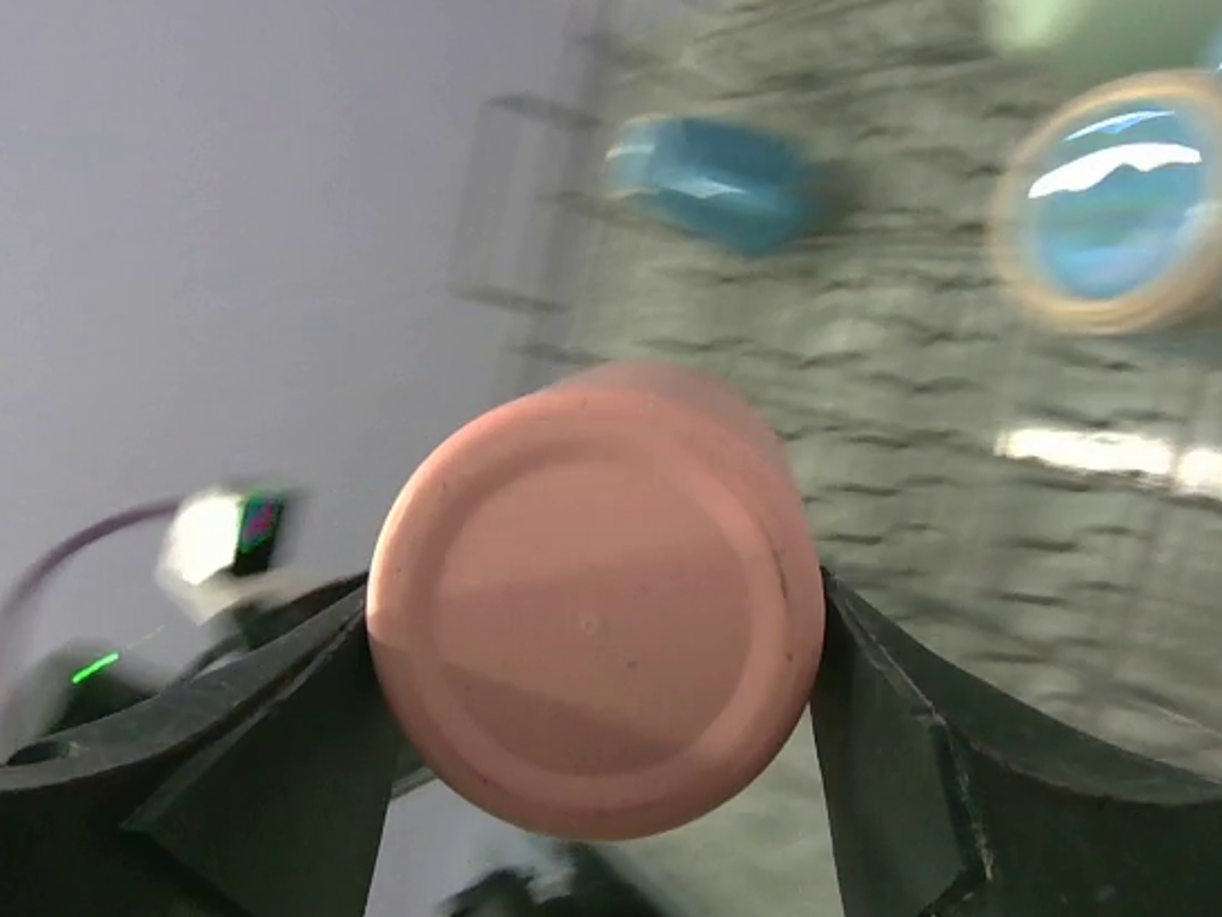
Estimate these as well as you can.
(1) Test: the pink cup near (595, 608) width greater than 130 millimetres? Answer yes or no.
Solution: No.
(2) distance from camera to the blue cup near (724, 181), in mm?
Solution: 517 millimetres.
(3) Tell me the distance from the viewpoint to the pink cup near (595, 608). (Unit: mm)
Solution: 111 millimetres.
